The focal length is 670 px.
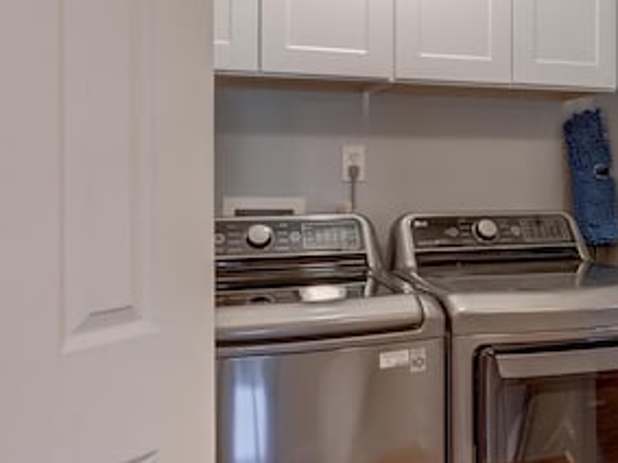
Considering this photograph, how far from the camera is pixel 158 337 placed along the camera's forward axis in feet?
3.33

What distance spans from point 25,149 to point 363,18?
1332mm

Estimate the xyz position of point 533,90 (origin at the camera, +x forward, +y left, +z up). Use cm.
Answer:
(214, -76, 47)

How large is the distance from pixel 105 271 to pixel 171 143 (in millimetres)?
202

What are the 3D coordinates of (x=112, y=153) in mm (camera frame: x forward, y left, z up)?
(935, 256, 107)

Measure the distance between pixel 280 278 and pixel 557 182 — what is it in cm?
113

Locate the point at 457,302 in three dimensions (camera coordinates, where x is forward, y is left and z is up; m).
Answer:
(1.56, -0.35, -0.17)

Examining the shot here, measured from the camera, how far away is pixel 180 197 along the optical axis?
1023 mm

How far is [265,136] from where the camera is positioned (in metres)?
2.23

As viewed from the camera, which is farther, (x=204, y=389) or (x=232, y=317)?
(x=232, y=317)

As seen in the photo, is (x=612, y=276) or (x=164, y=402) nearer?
(x=164, y=402)

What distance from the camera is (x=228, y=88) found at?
2.19 meters

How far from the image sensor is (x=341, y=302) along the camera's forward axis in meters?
1.55

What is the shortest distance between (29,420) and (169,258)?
267 millimetres

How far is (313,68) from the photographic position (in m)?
1.94

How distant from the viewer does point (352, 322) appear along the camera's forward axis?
150 cm

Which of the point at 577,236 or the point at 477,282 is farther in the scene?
the point at 577,236

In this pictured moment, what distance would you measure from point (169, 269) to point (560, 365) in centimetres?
100

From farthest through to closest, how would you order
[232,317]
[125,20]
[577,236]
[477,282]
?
1. [577,236]
2. [477,282]
3. [232,317]
4. [125,20]

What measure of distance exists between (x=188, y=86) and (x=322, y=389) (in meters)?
0.76

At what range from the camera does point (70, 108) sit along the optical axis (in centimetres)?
88

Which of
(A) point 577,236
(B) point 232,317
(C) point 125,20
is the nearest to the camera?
(C) point 125,20

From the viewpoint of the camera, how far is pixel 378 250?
2.12 m
